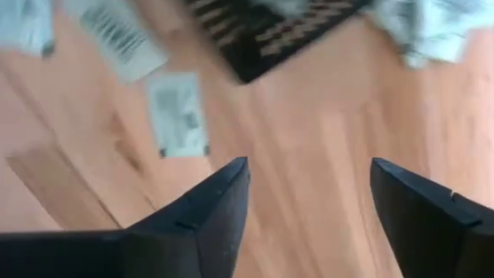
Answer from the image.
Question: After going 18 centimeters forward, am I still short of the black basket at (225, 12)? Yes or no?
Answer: no

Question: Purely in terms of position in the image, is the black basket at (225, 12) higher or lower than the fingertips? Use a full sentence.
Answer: The black basket at (225, 12) is higher in the image.

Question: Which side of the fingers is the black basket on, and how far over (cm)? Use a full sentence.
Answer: The left/right displacement of the black basket relative to the tool tip is 5 centimeters to the left.

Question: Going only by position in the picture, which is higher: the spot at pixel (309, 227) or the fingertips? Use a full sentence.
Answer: In the picture, the fingertips appear higher than the spot at pixel (309, 227).

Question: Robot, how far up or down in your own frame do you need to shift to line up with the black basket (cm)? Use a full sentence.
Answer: In the end effector frame, the vertical misalignment between the approach axis and the black basket is 5 centimeters up.

